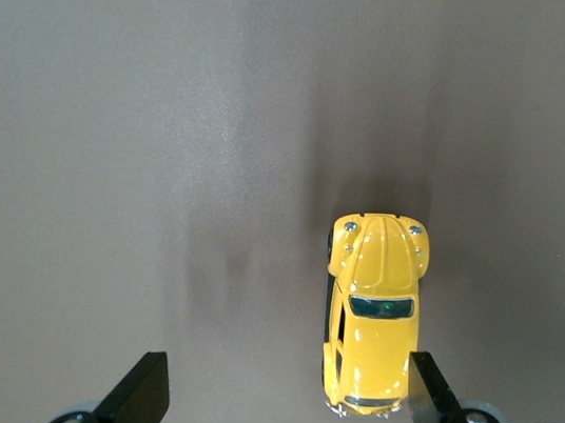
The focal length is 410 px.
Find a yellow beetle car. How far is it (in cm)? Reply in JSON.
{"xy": [378, 250], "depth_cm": 18.5}
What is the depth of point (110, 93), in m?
0.195
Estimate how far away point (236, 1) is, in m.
0.189
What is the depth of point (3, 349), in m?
0.217
